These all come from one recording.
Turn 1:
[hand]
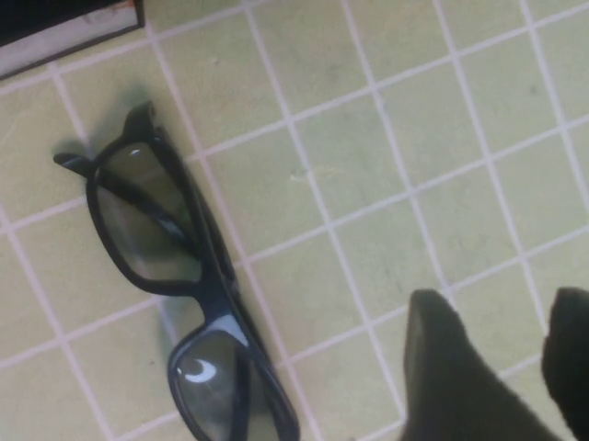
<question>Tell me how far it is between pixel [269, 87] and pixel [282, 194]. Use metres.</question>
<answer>0.047</answer>
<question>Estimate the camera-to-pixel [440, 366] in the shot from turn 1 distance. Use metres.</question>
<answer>0.084</answer>
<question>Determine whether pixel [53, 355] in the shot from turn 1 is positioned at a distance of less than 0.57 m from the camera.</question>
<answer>yes</answer>
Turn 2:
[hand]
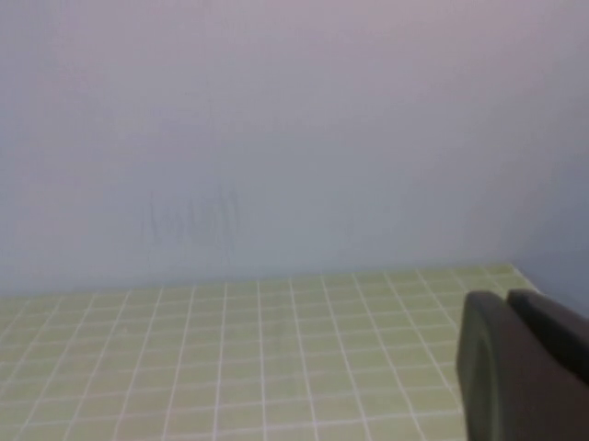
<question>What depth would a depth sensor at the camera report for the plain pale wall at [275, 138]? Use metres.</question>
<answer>0.756</answer>
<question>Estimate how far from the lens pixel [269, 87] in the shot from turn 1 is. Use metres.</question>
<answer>0.243</answer>
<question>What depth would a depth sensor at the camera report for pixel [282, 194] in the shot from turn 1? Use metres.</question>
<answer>0.247</answer>
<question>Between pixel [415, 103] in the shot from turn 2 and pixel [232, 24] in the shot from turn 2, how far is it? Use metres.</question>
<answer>0.258</answer>
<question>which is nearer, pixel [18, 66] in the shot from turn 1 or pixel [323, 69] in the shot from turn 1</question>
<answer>pixel [18, 66] in the shot from turn 1</answer>
